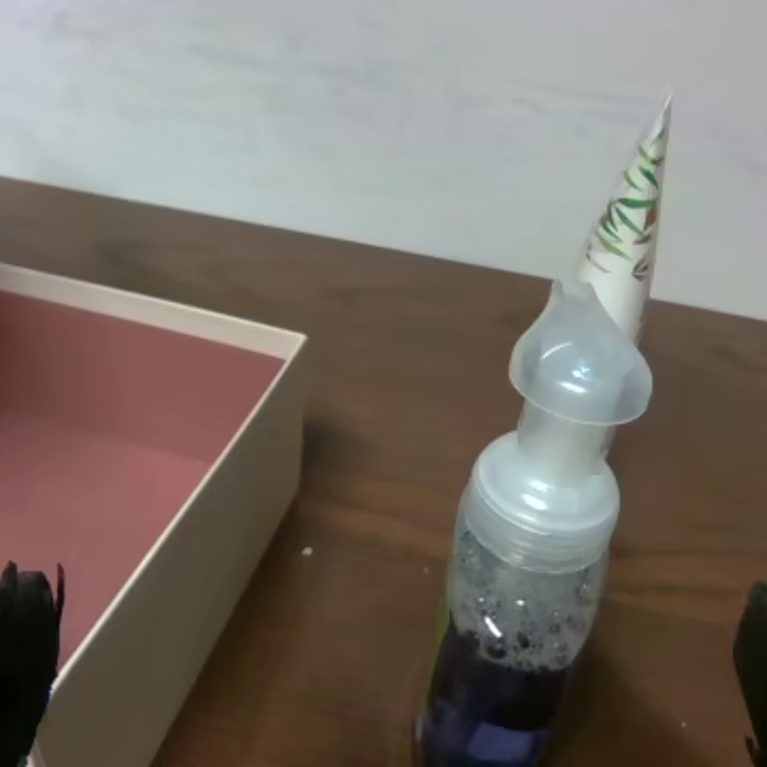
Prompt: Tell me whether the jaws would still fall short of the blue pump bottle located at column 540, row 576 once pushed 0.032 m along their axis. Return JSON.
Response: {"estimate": true}

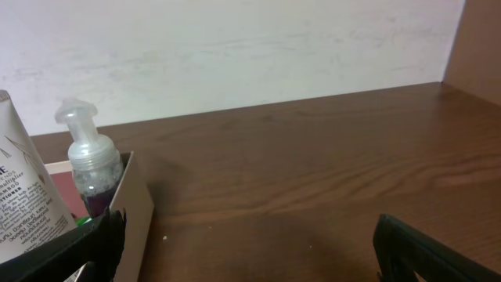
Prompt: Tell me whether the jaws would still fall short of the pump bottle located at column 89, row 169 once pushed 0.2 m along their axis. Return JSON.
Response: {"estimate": false}

